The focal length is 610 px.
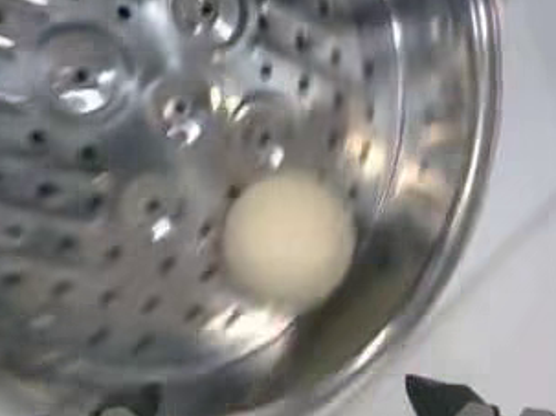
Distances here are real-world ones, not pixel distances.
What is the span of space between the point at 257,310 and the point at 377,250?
7.4 centimetres

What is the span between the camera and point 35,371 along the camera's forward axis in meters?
0.260

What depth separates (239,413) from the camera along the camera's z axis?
27.5 cm

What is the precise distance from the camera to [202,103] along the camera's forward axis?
12.53 inches

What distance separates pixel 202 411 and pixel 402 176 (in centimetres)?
17.1

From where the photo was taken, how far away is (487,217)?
0.626 meters

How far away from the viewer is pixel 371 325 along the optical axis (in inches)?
12.04

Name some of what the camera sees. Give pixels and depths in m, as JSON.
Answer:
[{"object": "perforated steamer basket", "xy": [72, 107], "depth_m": 0.289}]

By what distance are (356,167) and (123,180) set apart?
0.135 metres

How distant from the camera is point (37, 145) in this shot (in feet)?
0.930

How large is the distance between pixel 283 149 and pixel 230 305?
0.092 meters

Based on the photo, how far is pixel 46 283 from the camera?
0.961ft

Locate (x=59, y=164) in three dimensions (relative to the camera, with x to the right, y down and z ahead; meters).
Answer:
(-0.105, -0.021, 0.289)

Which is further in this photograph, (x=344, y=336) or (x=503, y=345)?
(x=503, y=345)

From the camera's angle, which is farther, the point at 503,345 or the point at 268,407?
the point at 503,345

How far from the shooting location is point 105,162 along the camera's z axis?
29.9 cm

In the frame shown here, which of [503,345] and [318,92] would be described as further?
[503,345]

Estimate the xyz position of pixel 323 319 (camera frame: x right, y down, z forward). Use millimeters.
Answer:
(25, 61, 326)
